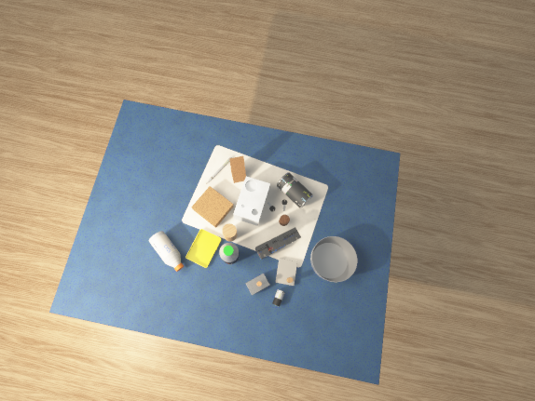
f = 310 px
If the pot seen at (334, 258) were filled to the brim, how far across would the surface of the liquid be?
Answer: 146 mm
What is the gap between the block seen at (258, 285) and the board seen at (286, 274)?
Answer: 22 mm
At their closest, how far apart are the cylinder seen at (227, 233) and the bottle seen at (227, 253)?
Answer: 19 mm
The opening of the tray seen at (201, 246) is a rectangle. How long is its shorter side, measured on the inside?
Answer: 78 mm
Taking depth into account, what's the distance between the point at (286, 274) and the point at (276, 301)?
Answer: 96 mm
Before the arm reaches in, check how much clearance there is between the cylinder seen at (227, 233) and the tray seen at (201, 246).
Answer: 12 mm
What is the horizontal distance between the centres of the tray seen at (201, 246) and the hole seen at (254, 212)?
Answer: 209 mm
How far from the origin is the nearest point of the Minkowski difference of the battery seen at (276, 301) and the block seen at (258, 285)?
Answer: 30 mm
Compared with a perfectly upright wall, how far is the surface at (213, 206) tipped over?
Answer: 90 degrees
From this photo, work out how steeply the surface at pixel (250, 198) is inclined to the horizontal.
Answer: 0 degrees
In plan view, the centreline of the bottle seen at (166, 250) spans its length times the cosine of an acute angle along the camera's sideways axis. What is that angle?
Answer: 50 degrees
